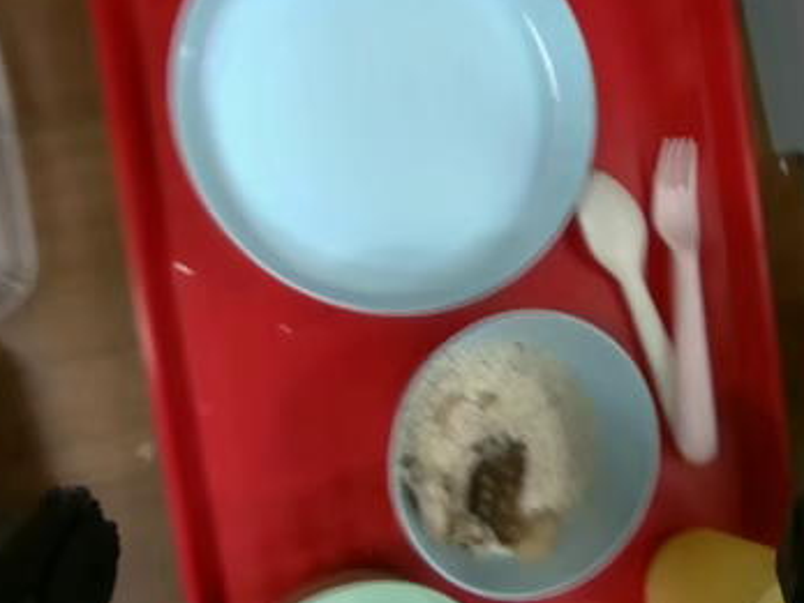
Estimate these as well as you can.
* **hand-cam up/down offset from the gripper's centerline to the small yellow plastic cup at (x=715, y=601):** 203 millimeters down.
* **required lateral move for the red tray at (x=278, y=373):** Left.
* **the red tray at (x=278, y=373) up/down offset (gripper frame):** 114 millimeters down.
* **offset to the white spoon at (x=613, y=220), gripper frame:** 81 millimeters right, 70 millimeters down, 266 millimeters forward.
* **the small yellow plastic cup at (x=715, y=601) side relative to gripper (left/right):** Right.
